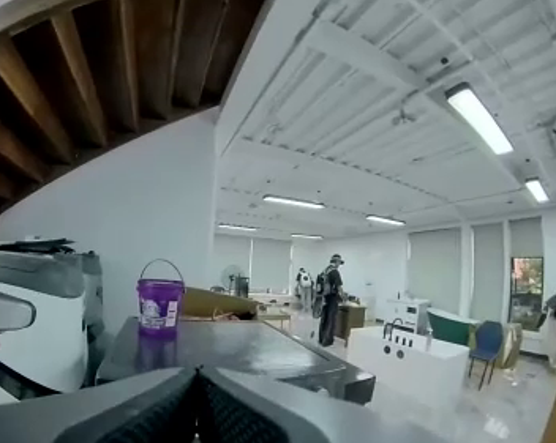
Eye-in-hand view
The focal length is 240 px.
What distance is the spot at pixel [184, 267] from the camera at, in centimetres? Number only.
179.4

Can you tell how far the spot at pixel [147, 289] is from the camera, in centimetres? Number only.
63.8

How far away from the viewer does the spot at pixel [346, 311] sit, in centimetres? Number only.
446.9

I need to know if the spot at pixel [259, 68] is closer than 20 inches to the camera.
No.

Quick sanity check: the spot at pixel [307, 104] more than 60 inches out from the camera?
Yes.

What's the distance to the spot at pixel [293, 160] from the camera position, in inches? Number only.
126.2

